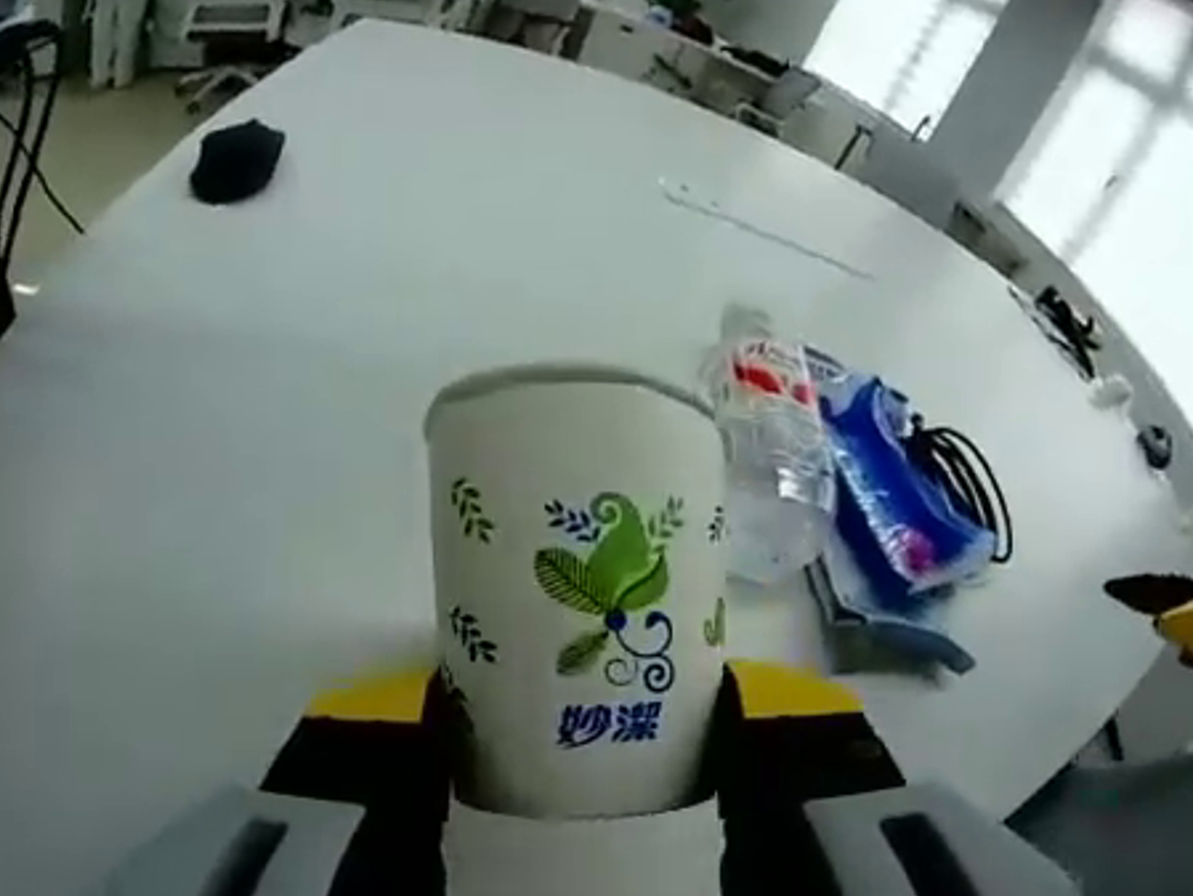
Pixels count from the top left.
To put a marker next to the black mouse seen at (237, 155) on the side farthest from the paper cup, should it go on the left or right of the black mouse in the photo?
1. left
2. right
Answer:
1
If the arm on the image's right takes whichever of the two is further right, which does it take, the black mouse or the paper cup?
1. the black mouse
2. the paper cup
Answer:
2
